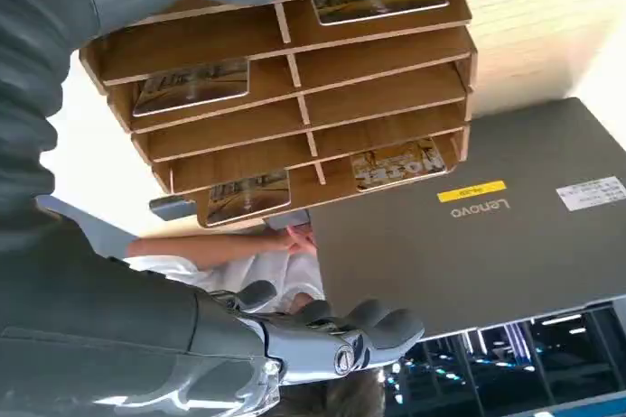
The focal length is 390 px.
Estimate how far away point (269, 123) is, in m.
0.238
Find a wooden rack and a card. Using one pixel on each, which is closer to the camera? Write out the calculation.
Wooden rack: at (360, 67), depth ≈ 21.7 cm
Card: at (203, 84), depth ≈ 18.9 cm
Comparison: 18.9 < 21.7
Closer to the camera: card
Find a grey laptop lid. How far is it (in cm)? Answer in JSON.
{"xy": [472, 260], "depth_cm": 37.2}
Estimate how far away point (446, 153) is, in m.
0.269
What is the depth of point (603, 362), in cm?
473.4
